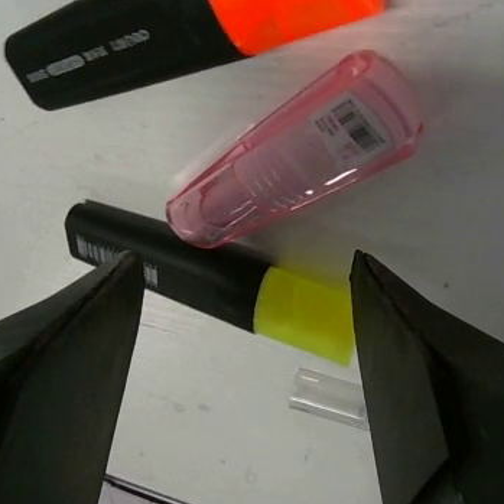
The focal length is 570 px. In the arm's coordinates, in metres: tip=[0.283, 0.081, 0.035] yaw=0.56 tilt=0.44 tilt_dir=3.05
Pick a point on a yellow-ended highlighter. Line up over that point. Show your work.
Yellow-ended highlighter: pixel (227, 282)
Where the gripper would land: (269, 229)
Offset right in the picture ≈ -0.013 m
Offset up in the picture ≈ -0.023 m
Picture right, in the arm's axes = (cos(yaw), sin(yaw)) = (cos(0.56), sin(0.56)) = (0.847, 0.531)
Picture up, in the arm's axes = (-sin(yaw), cos(yaw)) = (-0.531, 0.847)
Move = offset right × picture right + offset up × picture up = -0.013 × (0.847, 0.531) + (-0.023) × (-0.531, 0.847) = (0.001, -0.026) m
Goal = tip + move = (0.283, 0.081) + (0.001, -0.026) = (0.284, 0.055) m
Distance to move = √(0.001² + (-0.026)²) = 0.026 m
Lined up before moving (within 0.02 m)? 0.026 ≥ 0.02, so no
